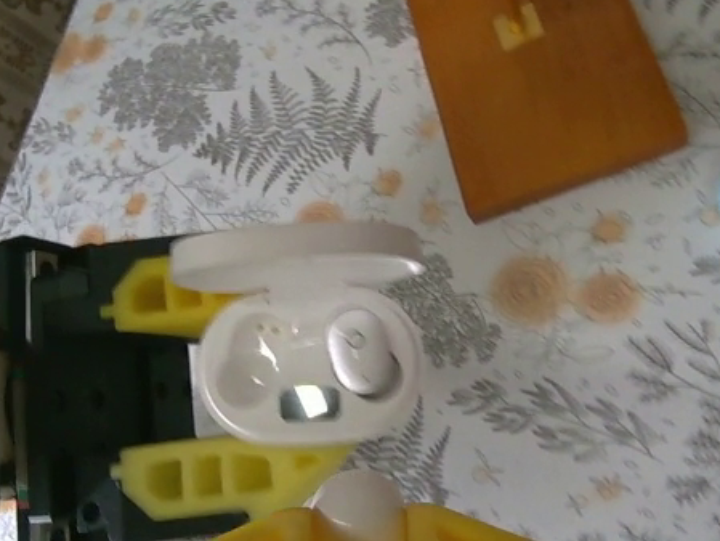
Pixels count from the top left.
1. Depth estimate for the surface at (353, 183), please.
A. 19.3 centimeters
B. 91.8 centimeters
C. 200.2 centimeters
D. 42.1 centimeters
D
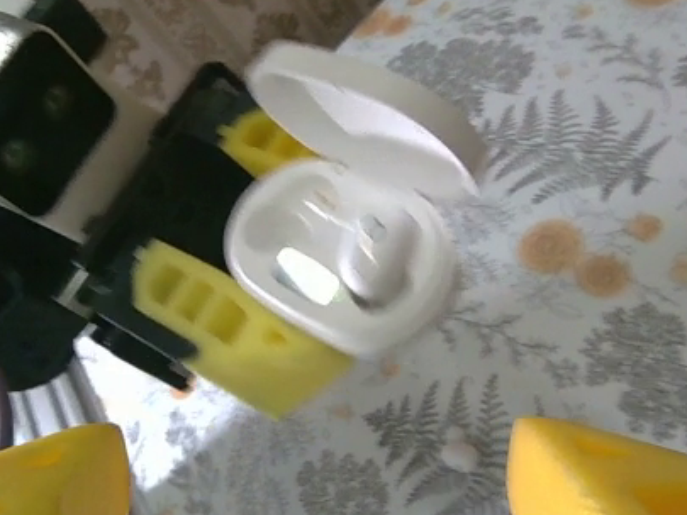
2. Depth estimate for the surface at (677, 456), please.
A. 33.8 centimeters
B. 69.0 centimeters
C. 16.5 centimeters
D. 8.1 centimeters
D
